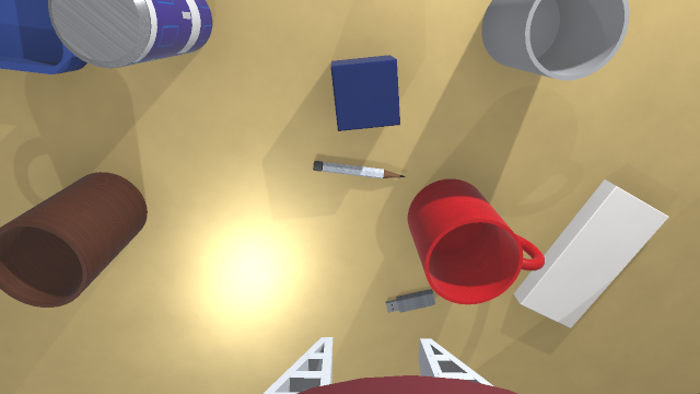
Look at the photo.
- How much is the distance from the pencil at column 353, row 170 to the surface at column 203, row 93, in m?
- 0.147 metres
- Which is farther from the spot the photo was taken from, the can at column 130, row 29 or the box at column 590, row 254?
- the box
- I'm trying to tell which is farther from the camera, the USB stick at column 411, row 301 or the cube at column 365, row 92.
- the USB stick
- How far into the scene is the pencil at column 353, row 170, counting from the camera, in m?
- 0.396 metres
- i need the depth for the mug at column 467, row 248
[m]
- 0.425 metres
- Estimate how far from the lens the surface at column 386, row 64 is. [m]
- 0.322 metres
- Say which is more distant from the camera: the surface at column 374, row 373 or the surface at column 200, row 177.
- the surface at column 374, row 373
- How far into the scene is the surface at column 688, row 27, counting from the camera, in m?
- 0.366 metres
